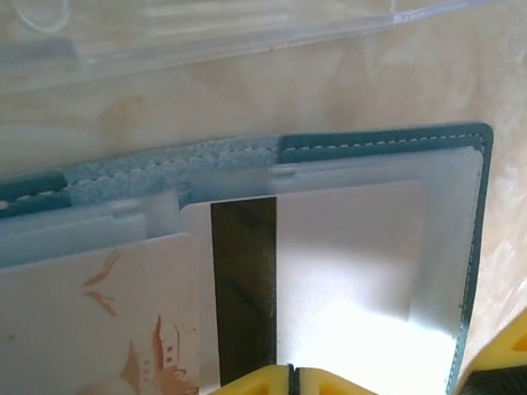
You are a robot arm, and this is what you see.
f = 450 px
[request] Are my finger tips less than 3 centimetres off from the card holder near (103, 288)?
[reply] No
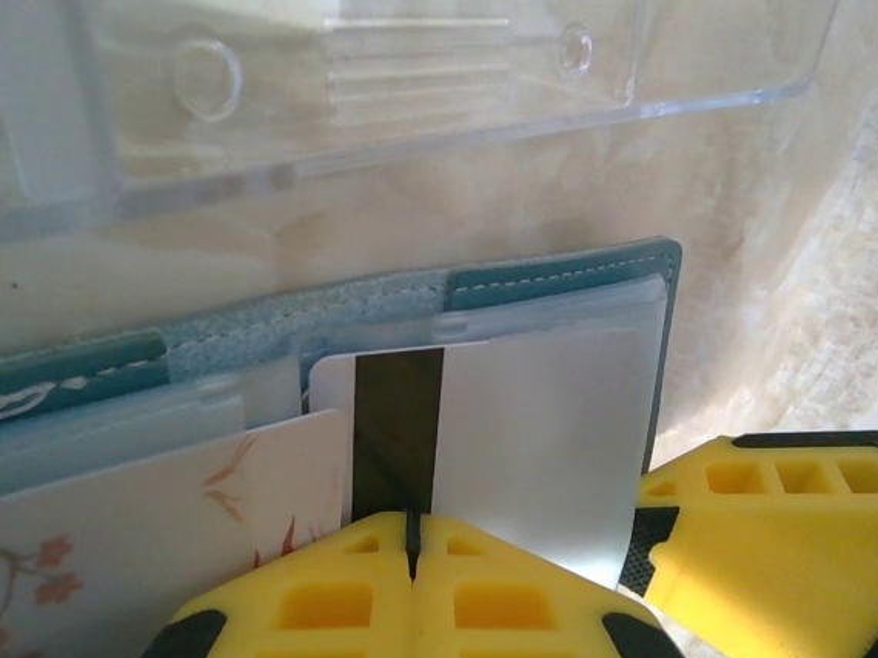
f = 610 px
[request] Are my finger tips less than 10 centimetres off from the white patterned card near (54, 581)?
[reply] Yes
